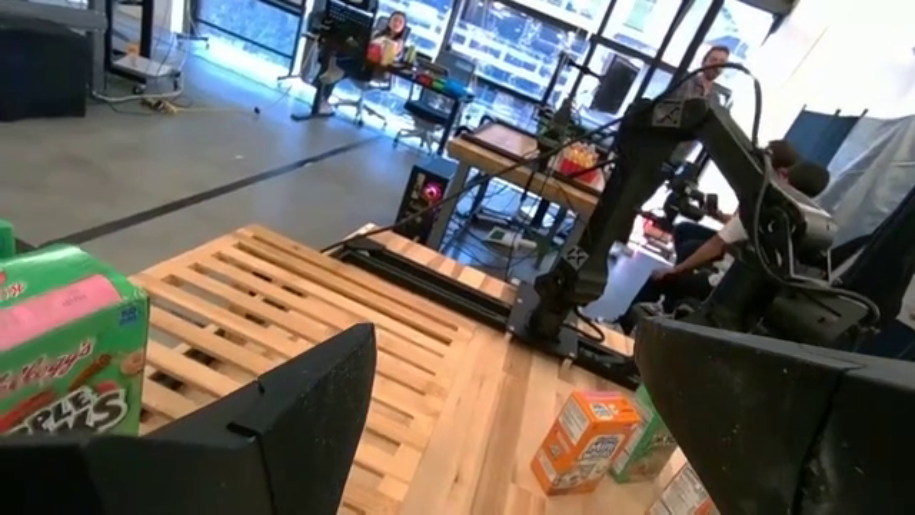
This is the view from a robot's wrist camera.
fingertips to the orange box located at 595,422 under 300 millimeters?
No.
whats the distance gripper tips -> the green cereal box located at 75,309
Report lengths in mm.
About 132 millimeters.
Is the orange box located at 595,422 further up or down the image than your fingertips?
Down.
